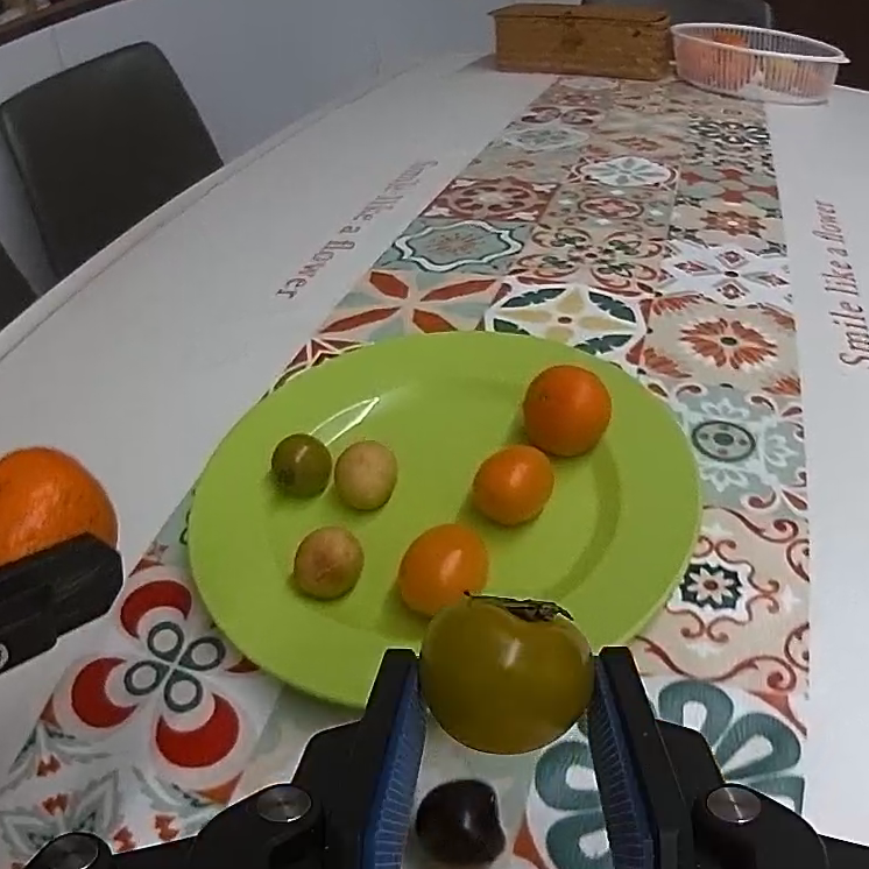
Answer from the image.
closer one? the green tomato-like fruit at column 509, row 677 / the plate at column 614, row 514 The closer one is the green tomato-like fruit.
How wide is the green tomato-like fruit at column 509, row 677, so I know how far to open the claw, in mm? I'd put it at 28 mm.
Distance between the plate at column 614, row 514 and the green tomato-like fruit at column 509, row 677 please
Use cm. Approximately 19.7 cm.
